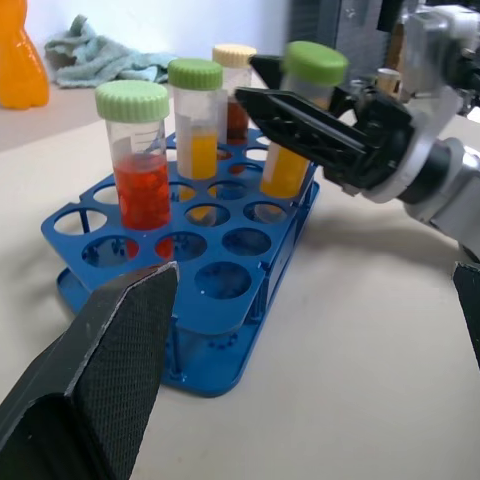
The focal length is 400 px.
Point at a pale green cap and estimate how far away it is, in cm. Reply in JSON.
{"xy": [124, 100], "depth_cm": 18.3}
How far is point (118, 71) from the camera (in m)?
0.61
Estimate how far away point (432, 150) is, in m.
0.25
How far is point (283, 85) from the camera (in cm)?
30.1
